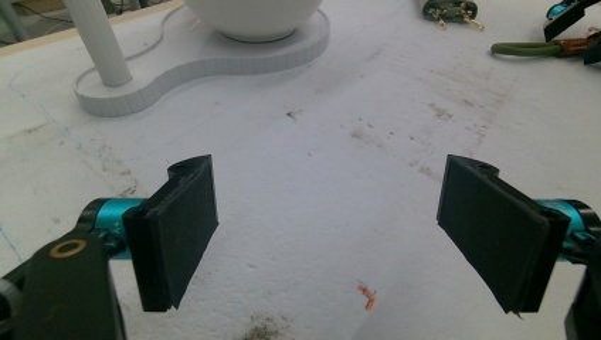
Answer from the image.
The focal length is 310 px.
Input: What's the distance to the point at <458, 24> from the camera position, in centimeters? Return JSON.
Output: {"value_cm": 37.9}
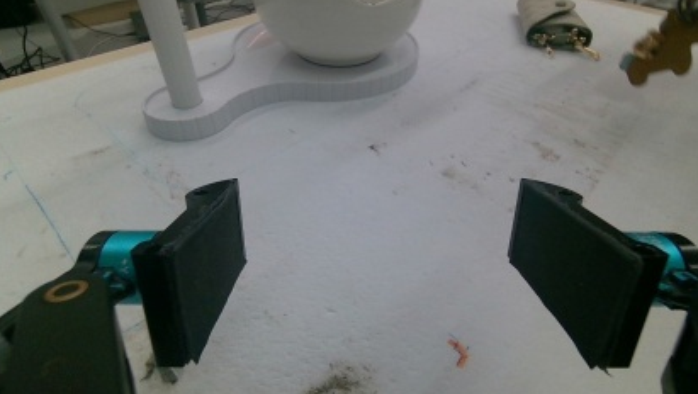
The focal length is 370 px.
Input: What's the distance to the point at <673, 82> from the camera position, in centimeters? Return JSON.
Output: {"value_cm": 35.1}
